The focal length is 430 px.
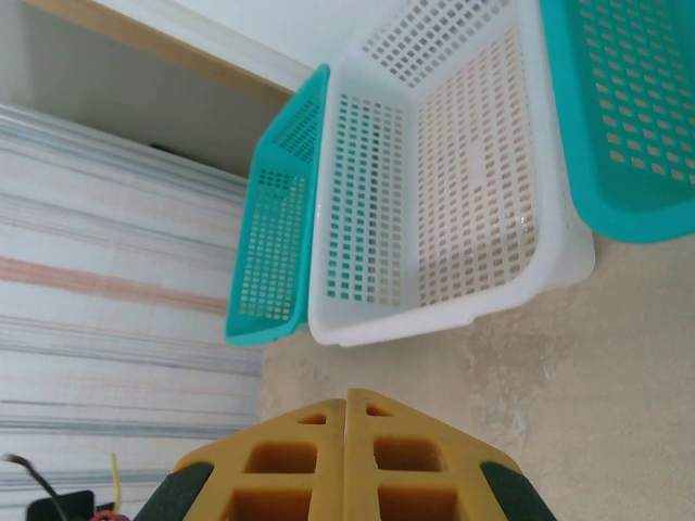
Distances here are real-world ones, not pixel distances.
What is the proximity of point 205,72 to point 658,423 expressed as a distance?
0.72 meters

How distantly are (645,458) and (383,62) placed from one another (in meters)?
0.44

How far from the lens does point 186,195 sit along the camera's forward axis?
84.1 cm

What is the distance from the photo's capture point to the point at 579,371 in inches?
11.29

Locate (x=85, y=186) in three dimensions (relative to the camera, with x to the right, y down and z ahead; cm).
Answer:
(-45.8, -12.7, 74.9)

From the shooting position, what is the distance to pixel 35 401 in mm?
642

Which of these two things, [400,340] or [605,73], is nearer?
[605,73]

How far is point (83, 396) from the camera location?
0.68m

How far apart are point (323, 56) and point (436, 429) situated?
0.67 m

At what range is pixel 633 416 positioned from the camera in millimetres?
254

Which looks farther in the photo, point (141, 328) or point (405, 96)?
point (141, 328)

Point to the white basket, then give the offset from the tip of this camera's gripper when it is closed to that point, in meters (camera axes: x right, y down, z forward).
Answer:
[456, 195], offset (0.109, -0.095, 0.327)

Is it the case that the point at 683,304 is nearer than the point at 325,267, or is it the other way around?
the point at 683,304

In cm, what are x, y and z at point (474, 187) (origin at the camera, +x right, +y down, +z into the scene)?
(12.2, -6.7, 40.2)

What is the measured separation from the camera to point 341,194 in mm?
463

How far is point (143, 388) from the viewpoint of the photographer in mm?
724

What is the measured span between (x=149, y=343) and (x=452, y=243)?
22.83 inches

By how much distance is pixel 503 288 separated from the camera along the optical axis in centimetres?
22.8
